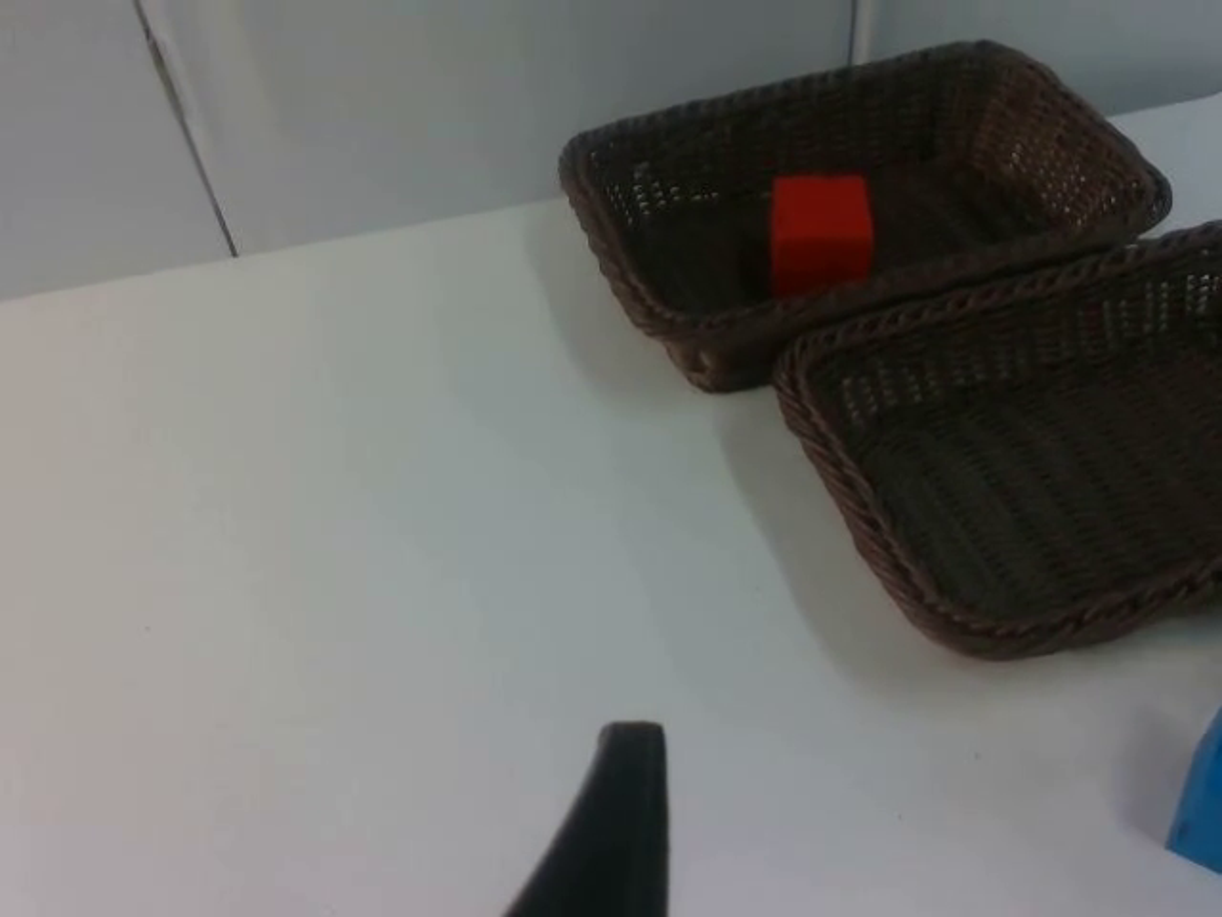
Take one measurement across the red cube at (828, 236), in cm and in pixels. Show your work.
Physical span ≈ 5.1 cm
Endpoints: (772, 236), (873, 236)
Apparent span = 873 - 772 = 101 px
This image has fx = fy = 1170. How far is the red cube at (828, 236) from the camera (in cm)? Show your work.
Depth = focal length * physical span / apparent span = 1170 * 5.1 / 101 = 59.1 cm
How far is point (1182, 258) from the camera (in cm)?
58.0
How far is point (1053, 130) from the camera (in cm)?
66.8
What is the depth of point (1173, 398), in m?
0.583
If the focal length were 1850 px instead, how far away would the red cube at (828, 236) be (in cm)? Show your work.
Depth = focal length * physical span / apparent span = 1850 * 5.1 / 101 = 93.4 cm
